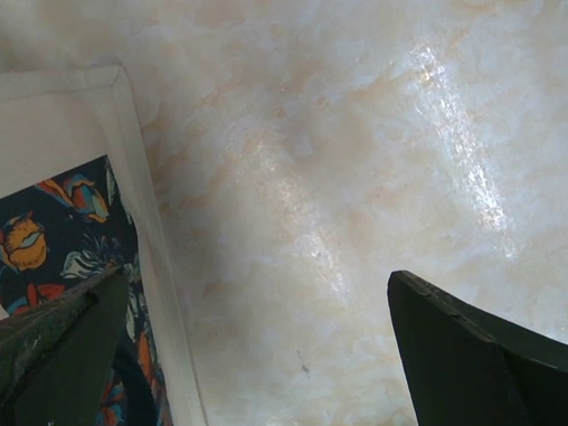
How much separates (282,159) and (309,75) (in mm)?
57

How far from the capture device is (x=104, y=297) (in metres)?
0.125

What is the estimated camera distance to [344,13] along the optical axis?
263mm

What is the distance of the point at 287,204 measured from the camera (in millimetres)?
304

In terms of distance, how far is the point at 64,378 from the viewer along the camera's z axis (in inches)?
3.92

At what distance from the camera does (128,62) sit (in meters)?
0.291

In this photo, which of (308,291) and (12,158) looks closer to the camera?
(12,158)

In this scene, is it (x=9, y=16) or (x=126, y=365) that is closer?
(x=126, y=365)

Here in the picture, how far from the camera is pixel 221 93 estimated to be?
0.945 ft

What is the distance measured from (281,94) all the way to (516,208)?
0.547 feet

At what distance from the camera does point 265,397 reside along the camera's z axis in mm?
357

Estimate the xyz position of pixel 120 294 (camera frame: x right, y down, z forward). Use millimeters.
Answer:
(-53, 26, 140)

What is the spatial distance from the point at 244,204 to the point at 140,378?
132mm

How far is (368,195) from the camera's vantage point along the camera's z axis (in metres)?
0.294

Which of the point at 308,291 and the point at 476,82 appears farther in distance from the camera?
the point at 308,291

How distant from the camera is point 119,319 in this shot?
0.139 meters

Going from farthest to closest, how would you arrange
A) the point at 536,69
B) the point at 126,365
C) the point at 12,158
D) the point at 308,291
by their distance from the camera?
the point at 308,291 → the point at 536,69 → the point at 126,365 → the point at 12,158

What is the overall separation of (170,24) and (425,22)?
0.517ft

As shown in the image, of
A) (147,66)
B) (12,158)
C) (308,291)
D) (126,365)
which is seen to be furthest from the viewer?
(308,291)

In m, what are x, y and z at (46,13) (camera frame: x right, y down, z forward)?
(-0.160, -0.134, 0.288)

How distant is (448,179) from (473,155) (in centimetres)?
2.0

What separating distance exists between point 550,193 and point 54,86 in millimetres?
306

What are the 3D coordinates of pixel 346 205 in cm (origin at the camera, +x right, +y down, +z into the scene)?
(4.2, -0.5, 29.9)
